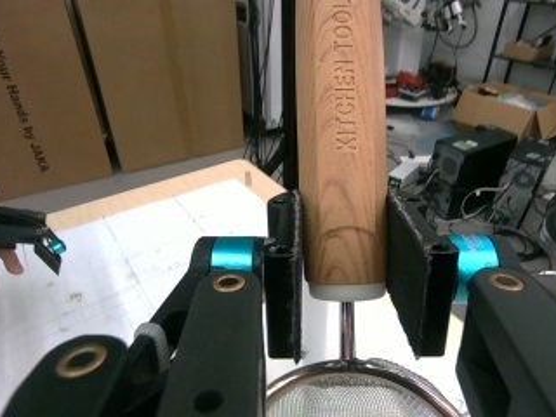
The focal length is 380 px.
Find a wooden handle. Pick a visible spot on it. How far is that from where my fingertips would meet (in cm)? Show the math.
Where the fingertips would meet: at (333, 230), depth ≈ 11.2 cm
Wooden handle: at (341, 94), depth ≈ 9.6 cm
Forward = object depth - fingertip depth = 9.6 - 11.2 = -1.6 cm
Right of the fingertips ≈ 0.1 cm
Down from the fingertips ≈ -3.5 cm
Distance = sqrt(forward^2 + right^2 + down^2) = sqrt((-1.6)^2 + 0.1^2 + (-3.5)^2) = 3.8 cm
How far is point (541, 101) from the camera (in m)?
2.539
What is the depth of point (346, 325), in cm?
9.9
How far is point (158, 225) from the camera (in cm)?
66.9
